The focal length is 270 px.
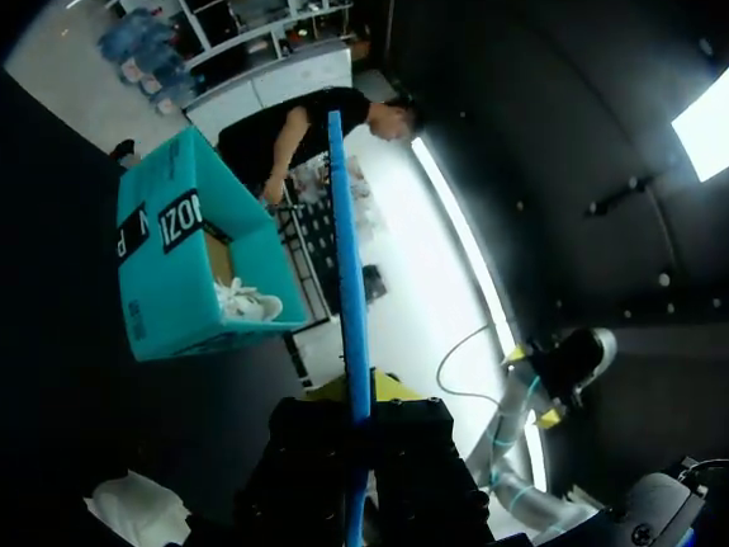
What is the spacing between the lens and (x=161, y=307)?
233 millimetres

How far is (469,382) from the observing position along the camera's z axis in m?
3.057

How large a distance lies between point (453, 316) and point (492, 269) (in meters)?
0.793

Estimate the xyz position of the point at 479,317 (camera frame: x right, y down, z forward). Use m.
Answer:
(1.492, 0.576, 3.212)

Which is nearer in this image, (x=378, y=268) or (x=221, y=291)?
(x=221, y=291)

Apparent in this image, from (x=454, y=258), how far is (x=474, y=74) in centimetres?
240.6

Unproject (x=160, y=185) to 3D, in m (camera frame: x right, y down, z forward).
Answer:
(-0.262, -0.112, 0.256)

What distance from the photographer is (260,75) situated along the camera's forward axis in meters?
2.049

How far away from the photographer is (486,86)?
2.320m

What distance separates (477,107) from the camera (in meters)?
2.680

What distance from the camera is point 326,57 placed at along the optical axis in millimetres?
2134

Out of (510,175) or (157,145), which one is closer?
(157,145)

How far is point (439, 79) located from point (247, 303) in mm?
3994

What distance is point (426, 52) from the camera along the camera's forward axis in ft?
8.116

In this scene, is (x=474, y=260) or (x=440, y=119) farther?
(x=440, y=119)

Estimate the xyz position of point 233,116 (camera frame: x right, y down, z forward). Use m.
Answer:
(-1.506, -1.811, 2.433)

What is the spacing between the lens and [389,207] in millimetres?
3442

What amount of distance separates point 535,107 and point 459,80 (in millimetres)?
1278

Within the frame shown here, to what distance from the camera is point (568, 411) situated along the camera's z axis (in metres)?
0.254

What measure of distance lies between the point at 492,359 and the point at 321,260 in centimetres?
251.2

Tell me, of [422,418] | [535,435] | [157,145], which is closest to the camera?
[422,418]

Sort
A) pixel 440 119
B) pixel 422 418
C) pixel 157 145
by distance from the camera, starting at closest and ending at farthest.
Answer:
pixel 422 418
pixel 157 145
pixel 440 119

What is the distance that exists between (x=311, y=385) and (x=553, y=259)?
128.53 inches
